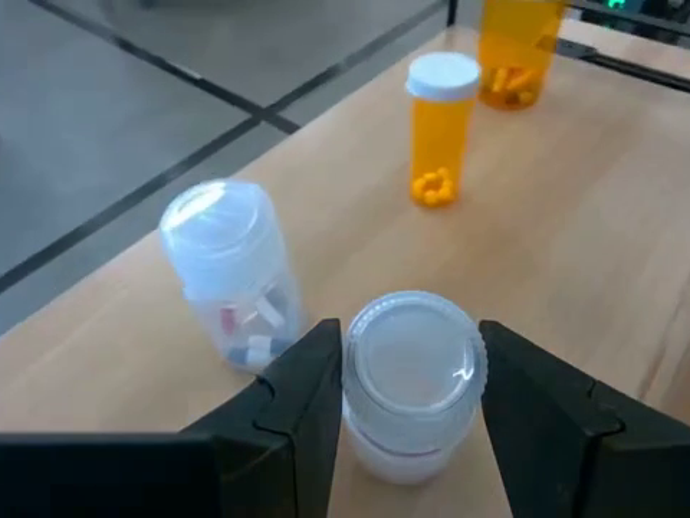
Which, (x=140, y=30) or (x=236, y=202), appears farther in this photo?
(x=140, y=30)

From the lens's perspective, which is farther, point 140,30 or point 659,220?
point 140,30

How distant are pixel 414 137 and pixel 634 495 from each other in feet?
0.533

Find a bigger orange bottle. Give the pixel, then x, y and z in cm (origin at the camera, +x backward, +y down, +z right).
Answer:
(516, 52), at (-23.5, -10.7, 8.9)

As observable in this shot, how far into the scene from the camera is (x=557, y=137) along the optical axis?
23.8 centimetres

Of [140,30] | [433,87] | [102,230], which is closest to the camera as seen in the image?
[433,87]

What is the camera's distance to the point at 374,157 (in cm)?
23.8

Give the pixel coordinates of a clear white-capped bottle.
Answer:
(407, 377)

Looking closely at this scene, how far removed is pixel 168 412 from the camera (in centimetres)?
16.0

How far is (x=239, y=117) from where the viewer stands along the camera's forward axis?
73.86 inches

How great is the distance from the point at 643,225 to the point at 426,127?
0.105 meters

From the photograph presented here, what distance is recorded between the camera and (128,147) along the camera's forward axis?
1.813 m

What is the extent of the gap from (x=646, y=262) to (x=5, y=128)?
2393 mm

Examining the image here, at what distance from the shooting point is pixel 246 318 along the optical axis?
5.87 inches

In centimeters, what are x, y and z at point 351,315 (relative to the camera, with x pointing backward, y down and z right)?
(-17.8, 2.2, 0.3)

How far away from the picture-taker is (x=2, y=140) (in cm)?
191.9

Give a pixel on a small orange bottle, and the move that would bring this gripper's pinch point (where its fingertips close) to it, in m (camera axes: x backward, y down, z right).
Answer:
(440, 128), offset (-0.073, -0.071, 0.020)

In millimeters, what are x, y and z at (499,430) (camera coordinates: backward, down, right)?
(-87, 33, 30)

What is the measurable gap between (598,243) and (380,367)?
0.136m

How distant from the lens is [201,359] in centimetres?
17.2
